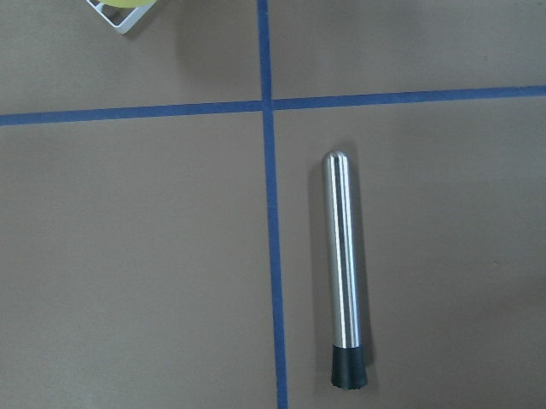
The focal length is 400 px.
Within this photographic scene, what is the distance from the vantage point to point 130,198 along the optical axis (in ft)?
1.196

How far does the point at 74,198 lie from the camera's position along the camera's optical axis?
36.4 centimetres

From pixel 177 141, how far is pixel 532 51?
341 millimetres

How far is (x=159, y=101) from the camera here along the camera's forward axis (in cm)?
36.4

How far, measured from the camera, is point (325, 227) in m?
0.358

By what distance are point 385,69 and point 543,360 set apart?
31.1cm

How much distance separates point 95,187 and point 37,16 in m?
0.166

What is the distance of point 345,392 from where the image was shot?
1.213 feet

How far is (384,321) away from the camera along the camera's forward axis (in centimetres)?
36.9

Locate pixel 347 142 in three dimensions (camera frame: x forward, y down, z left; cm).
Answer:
(36.7, -5.9, -6.9)

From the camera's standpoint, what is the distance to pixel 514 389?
372mm

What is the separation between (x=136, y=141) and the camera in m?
0.364

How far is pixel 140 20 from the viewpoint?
362 millimetres

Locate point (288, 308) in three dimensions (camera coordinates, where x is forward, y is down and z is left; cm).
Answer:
(36.8, 9.4, -1.4)

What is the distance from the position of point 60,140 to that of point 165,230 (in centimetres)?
12.7

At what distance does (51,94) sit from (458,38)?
37.8cm

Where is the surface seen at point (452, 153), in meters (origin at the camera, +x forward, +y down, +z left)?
(0.368, -0.049, -0.166)

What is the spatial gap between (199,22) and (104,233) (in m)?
0.212
